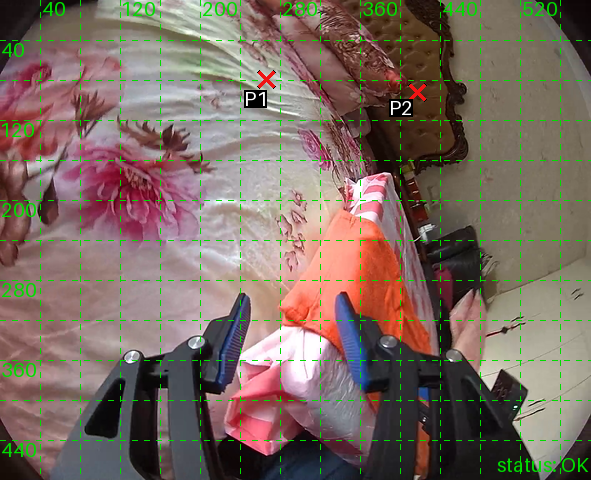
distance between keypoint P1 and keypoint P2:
115.0 centimetres.
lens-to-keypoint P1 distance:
42.2 centimetres.
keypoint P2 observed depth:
101.7 centimetres.
